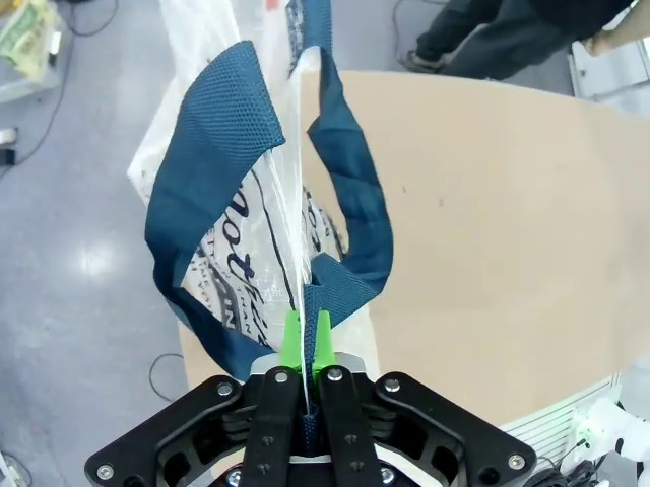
What's the z-distance of the point at 143,366 from the camera? Round it.
I'd estimate 126 centimetres.

Is it the point at 135,136 or the point at 510,230 that's farther from the camera?
The point at 135,136 is further.

Is the point at 180,389 in front of the point at 332,406, as seen from the camera?
No

At what distance from the camera does the point at 436,42 appear? Round it.
That's 119 centimetres.

Where along the depth axis is the point at 443,46, counting from the camera? Round it.
Roughly 119 centimetres.

